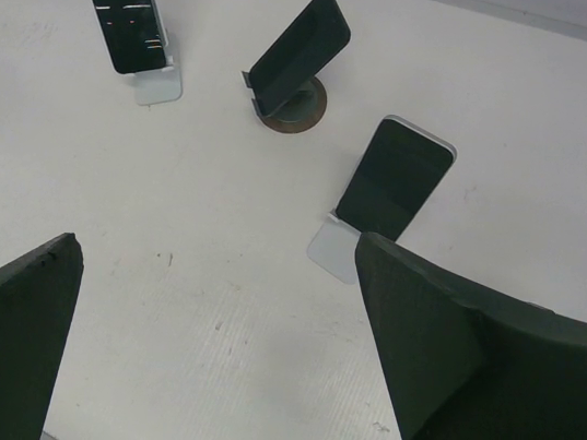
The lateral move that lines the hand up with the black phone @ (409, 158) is 165 millimeters to the right.
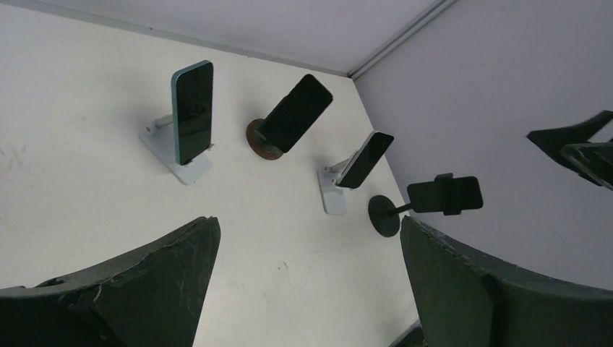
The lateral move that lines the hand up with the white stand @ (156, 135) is 242 millimeters to the left.
